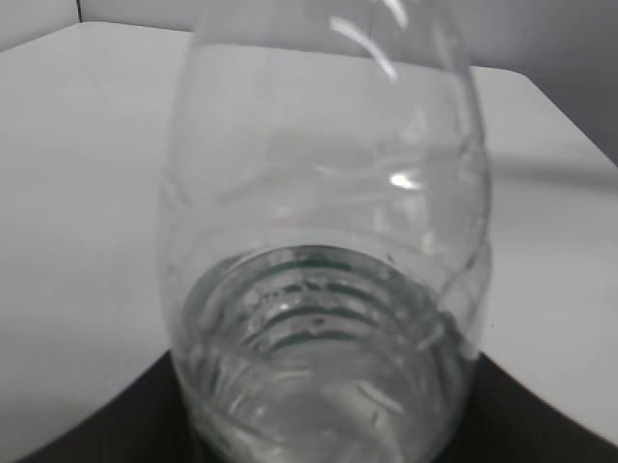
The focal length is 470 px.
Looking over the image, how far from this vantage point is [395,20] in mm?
601

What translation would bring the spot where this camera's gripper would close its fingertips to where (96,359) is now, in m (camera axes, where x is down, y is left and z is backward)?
(0.022, 0.087, -0.070)

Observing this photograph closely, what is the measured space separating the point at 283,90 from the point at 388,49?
0.636 feet

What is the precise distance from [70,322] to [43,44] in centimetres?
44.6

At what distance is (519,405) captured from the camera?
0.080m

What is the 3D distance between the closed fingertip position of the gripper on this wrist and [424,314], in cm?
12.2

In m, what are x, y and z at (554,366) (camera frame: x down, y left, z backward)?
(0.065, -0.107, -0.208)

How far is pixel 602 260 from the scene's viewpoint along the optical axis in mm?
278

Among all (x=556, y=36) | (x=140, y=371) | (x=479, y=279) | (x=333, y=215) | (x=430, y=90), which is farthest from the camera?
(x=556, y=36)

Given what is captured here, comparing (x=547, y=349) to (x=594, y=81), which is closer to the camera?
(x=547, y=349)

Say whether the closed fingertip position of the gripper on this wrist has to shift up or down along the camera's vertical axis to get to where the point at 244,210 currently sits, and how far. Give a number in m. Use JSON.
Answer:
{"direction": "up", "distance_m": 0.039}

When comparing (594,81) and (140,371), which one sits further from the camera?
(594,81)

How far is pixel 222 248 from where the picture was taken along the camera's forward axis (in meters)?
0.266

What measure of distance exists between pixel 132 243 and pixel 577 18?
23.98 inches

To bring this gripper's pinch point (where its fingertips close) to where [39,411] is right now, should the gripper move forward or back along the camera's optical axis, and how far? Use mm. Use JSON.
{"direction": "forward", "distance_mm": 46}

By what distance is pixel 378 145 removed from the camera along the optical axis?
40.3 cm

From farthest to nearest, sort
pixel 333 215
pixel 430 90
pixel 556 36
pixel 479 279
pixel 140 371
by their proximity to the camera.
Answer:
pixel 556 36 > pixel 430 90 > pixel 333 215 > pixel 479 279 > pixel 140 371

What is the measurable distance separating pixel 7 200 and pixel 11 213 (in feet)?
0.055

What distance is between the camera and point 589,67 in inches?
24.76

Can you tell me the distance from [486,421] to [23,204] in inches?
10.90

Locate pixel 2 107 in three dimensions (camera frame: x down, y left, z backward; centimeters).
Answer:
(-8.7, 24.5, -38.3)

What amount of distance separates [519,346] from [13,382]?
207 millimetres

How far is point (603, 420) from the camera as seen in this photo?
18.7 cm

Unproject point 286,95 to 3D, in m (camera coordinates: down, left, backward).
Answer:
(-0.114, 0.022, -0.452)

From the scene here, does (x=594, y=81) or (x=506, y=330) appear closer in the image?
(x=506, y=330)

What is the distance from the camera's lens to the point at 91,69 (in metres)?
0.479

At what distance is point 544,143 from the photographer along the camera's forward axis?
0.420 m
